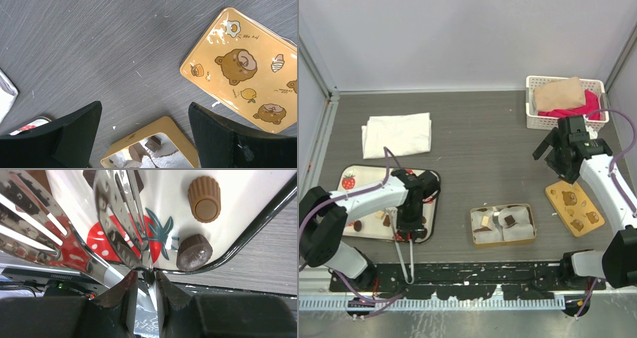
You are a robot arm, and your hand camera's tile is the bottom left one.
- Width across the dark round chocolate @ 194,253, please. I need it in metres. Leave out the unit.
= 0.034
- Find the depth of the dark round chocolate @ 194,253. I need it in metres. Leave out the unit.
= 0.122
- The tan round chocolate @ 204,198 from the dark round chocolate @ 194,253, distance in metres? Leave out the unit.
= 0.049
